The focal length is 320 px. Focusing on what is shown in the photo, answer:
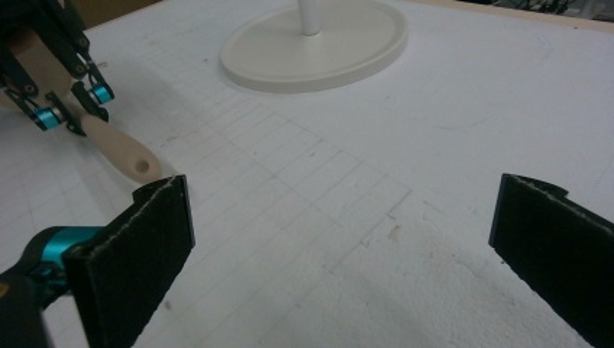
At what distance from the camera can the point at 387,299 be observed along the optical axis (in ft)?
0.490

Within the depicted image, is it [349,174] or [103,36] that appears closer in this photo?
[349,174]

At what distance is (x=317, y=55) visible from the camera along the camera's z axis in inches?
12.20

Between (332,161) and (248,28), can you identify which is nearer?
(332,161)

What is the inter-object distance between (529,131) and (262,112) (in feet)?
0.661

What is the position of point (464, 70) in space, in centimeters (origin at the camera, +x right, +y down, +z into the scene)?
(13.8, -9.0, 27.4)

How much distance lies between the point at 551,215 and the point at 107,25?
2.171 ft

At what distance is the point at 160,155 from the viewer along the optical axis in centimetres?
25.6

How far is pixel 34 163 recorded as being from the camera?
277 millimetres

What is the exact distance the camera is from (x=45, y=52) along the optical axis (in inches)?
9.64

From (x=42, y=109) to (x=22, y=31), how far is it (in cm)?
5.8

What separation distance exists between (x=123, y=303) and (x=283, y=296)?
107 millimetres

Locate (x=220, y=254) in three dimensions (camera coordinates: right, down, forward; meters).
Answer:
(-0.049, 0.047, 0.181)

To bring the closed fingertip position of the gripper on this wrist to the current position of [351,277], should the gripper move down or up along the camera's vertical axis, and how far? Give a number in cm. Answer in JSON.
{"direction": "down", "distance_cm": 4.6}

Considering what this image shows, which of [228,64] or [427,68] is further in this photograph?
[228,64]

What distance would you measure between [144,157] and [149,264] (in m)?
0.164

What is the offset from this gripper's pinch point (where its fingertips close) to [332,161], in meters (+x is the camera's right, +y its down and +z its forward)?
(0.009, -0.015, 0.108)

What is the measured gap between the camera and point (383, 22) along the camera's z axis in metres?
0.341

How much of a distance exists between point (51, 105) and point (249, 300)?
235mm

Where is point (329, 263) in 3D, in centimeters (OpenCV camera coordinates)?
(1.2, 4.7, 16.7)

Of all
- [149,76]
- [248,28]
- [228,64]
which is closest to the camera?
[228,64]

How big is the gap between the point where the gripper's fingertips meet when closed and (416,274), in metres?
0.076

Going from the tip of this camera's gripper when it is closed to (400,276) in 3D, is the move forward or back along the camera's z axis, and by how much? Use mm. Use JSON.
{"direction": "forward", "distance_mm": 44}

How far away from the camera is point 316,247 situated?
0.575 feet

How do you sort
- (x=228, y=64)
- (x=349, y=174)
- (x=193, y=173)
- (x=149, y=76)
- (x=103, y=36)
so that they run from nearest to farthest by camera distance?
(x=349, y=174), (x=193, y=173), (x=228, y=64), (x=149, y=76), (x=103, y=36)

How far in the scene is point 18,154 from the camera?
0.291 meters

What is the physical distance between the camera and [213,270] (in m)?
0.175
